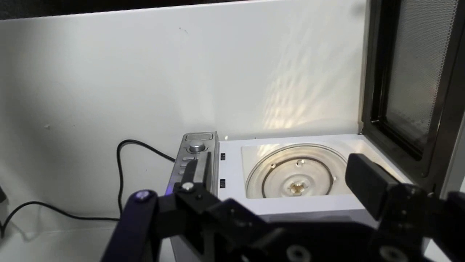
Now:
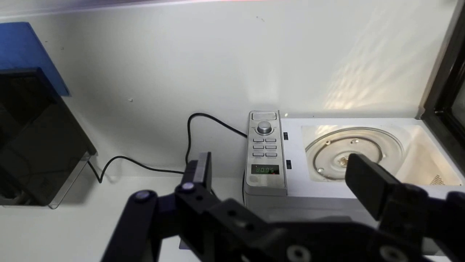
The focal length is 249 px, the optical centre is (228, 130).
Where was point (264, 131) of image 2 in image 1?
[196, 149]
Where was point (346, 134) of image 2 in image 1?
[290, 154]
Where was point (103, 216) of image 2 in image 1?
out of view
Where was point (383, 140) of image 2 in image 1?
[329, 159]
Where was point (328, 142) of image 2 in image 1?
[273, 165]
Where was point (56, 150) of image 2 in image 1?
out of view
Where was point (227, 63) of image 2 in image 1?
[155, 79]
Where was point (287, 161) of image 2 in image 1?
[222, 180]
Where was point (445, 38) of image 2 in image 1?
[364, 49]
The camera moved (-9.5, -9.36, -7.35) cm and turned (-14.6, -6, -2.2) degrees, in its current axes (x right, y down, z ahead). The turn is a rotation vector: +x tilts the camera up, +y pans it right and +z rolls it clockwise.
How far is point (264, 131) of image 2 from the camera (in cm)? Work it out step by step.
Match in image 1: (196, 149)
Lens distortion: small
Without the rotation = (196, 149) rotated by (14.6, 6, 2.2) degrees = (223, 84)
Disparity in y = 84 − 131 = -47 px
Pixels from centre = 84 − 130 = -46 px
Depth = (focal length × move down − pixels from centre × move ahead) / disparity = (249 × (-9.36) − (-46) × (-7.35)) / (-47) = (-2330.64 − 338.1) / (-47) = -2668.74 / (-47) = 56.8 cm
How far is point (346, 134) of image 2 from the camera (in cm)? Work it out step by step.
Match in image 1: (290, 154)
Lens distortion: small
Without the rotation = (290, 154) rotated by (14.6, 6, 2.2) degrees = (319, 93)
Disparity in y = 93 − 134 = -41 px
Pixels from centre = 93 − 130 = -37 px
Depth = (focal length × move down − pixels from centre × move ahead) / disparity = (249 × (-9.36) − (-37) × (-7.35)) / (-41) = (-2330.64 − 271.95) / (-41) = -2602.59 / (-41) = 63.5 cm
